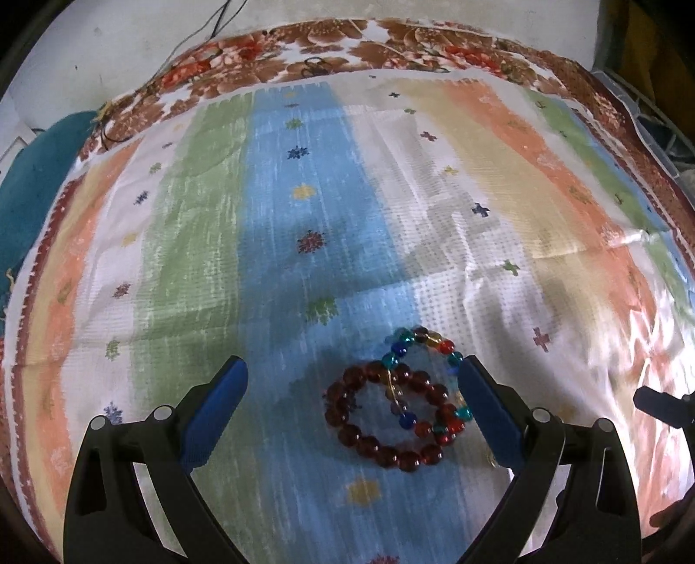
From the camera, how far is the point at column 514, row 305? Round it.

16 centimeters

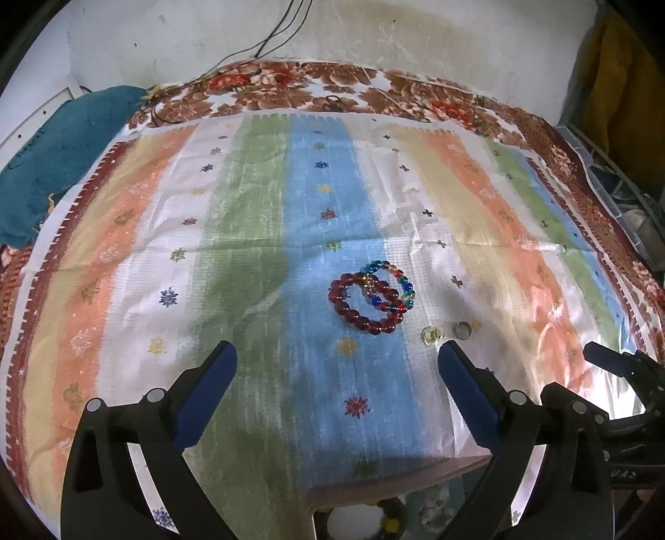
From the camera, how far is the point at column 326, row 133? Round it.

46 centimeters

